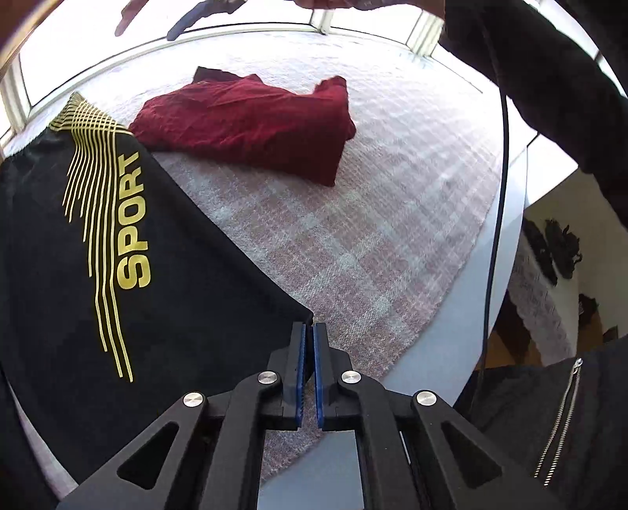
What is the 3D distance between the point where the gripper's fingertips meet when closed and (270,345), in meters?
0.029

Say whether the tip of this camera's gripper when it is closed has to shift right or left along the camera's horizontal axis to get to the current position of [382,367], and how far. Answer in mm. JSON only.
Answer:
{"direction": "right", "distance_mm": 50}

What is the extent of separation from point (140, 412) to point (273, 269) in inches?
5.31

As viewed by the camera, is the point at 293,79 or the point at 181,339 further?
the point at 293,79

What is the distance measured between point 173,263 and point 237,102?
6.15 inches

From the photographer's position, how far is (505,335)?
67.3cm

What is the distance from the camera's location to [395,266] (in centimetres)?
18.8

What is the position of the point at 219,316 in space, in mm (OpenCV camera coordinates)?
(-57, 32, 141)

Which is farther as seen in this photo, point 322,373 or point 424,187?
point 424,187

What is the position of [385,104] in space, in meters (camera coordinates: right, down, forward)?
(0.122, -0.265, 0.320)

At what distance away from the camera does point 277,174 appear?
0.197 metres

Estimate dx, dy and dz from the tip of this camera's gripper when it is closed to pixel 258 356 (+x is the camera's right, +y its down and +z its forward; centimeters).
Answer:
(-3.1, 1.9, 0.4)

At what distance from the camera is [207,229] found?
0.154 metres

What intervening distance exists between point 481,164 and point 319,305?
40.5 centimetres

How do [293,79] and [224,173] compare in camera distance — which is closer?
[224,173]

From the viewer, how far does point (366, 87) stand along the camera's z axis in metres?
0.342

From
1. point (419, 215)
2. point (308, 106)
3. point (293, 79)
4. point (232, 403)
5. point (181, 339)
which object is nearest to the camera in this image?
point (232, 403)

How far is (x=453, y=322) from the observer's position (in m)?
0.181

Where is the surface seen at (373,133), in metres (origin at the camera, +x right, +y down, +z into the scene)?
(0.078, -0.165, 0.263)

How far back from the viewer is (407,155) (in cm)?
26.1

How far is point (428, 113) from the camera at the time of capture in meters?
0.357

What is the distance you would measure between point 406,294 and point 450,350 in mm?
64

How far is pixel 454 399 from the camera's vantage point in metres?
0.152

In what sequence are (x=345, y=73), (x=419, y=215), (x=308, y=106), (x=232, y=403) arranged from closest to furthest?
(x=232, y=403) → (x=308, y=106) → (x=419, y=215) → (x=345, y=73)

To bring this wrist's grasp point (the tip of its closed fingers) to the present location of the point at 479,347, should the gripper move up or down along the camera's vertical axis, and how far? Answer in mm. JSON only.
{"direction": "down", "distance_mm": 42}

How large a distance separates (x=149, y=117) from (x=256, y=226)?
177mm

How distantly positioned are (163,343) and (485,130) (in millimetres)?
770
